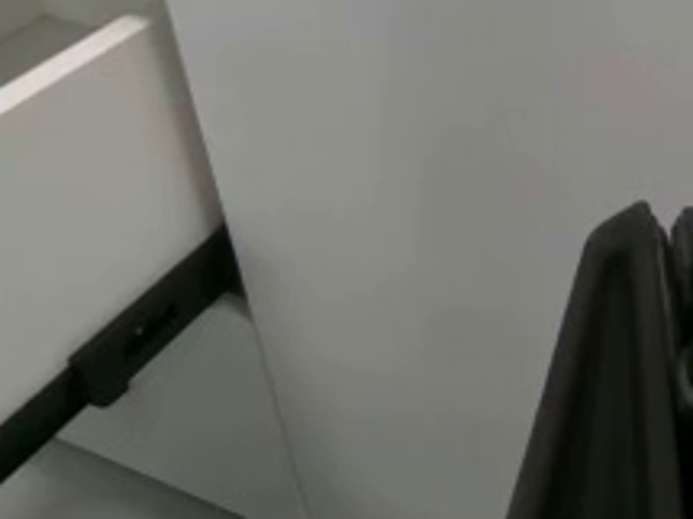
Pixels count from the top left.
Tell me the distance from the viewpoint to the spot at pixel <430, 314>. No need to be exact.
52 cm.
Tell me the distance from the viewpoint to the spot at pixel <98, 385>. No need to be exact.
57 cm.
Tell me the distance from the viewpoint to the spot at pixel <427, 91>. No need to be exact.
44 cm.
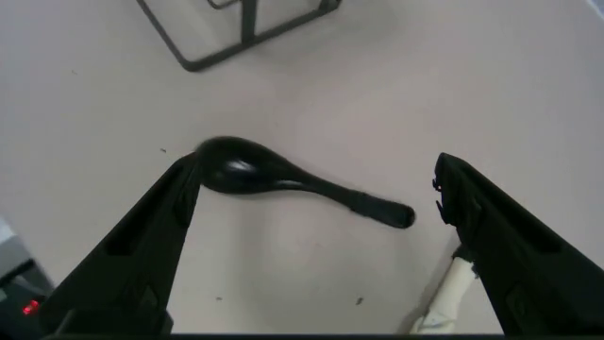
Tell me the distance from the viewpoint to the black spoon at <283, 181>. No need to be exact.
20 cm.
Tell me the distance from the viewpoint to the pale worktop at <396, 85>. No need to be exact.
27 cm.
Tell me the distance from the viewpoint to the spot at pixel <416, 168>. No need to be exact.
26 cm.
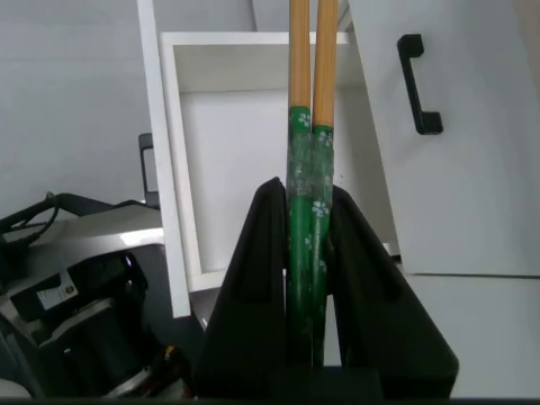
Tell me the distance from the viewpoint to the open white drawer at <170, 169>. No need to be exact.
40 cm.
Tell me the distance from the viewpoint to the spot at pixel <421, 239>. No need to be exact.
40 cm.
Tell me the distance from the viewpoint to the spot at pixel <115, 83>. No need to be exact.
92 cm.
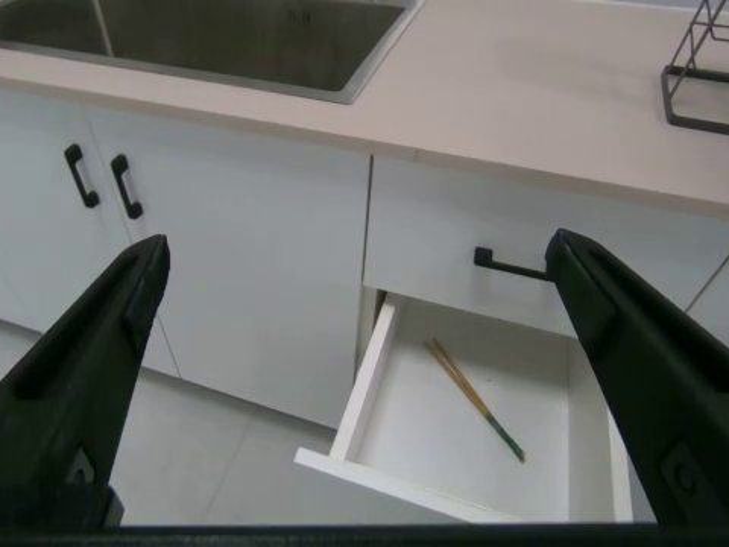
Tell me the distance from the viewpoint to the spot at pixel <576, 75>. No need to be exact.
68 cm.
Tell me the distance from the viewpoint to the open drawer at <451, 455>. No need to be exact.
72 cm.
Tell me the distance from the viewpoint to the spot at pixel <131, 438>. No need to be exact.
102 cm.
